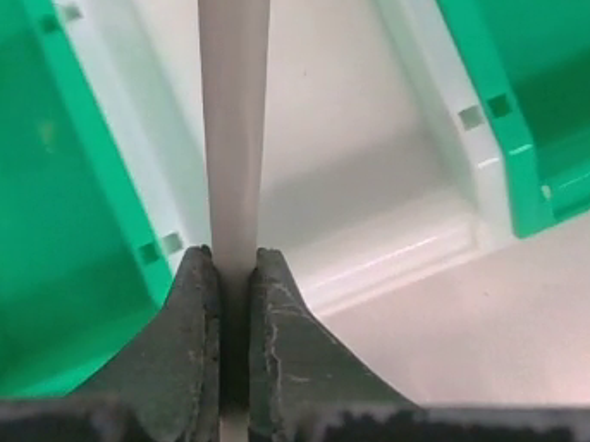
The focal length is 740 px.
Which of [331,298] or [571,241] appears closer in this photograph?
[331,298]

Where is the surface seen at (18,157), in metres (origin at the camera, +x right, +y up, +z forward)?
(-0.129, 0.030, 0.335)

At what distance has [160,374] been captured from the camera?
0.277ft

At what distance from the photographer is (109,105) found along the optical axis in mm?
251

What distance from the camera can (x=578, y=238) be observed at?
32.8 centimetres

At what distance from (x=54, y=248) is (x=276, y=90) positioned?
12.7cm

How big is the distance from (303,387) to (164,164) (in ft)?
0.61

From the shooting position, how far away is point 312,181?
1.075ft

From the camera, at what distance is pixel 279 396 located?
77 millimetres

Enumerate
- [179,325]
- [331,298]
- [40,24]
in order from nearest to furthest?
[179,325]
[40,24]
[331,298]

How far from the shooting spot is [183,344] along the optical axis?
9.4 cm

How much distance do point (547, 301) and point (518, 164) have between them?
101mm

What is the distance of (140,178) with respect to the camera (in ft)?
0.83

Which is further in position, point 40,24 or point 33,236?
point 33,236

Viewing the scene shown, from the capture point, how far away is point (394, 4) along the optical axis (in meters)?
0.27

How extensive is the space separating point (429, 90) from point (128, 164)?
11.5 centimetres

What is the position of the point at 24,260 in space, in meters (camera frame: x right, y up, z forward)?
(-0.127, -0.018, 0.342)

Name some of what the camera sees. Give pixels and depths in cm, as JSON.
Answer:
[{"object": "pale toothbrush", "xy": [238, 18], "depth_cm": 11.8}]
